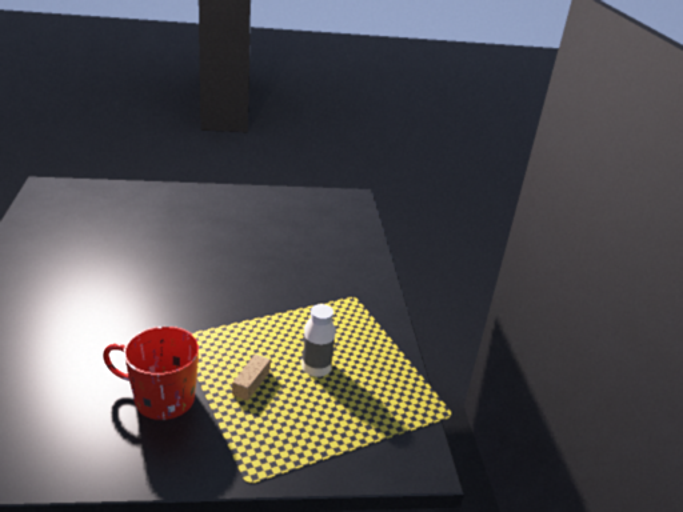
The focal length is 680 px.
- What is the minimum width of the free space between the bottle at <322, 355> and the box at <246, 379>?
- 0.047 metres
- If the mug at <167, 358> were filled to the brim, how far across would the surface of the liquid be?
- 0.090 metres
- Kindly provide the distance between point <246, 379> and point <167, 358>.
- 0.112 metres
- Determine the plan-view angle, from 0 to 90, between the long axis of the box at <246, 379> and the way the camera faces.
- 19 deg
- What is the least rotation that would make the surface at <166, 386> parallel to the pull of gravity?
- 4 deg
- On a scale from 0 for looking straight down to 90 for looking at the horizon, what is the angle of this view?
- 58 deg
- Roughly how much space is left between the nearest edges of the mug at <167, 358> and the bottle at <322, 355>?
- 0.150 metres
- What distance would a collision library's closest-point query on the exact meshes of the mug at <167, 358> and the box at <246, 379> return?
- 0.047 metres
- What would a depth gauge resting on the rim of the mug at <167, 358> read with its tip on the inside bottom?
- 0.081 metres
